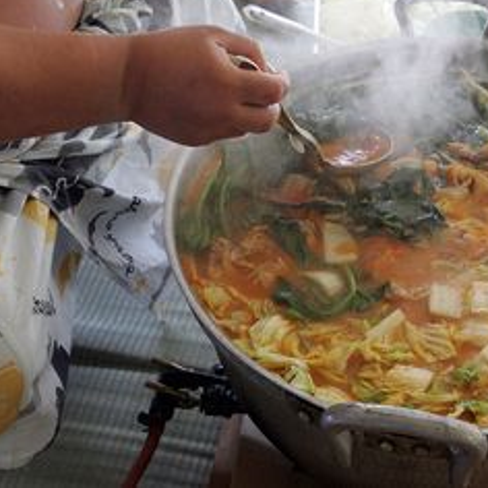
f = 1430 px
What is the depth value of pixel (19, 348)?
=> 1.42 m
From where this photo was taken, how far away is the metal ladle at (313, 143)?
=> 1.41 m
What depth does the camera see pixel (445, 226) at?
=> 1.39 m
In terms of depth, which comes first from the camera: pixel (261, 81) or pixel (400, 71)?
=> pixel (261, 81)
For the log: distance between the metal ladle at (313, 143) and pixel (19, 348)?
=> 0.35 m
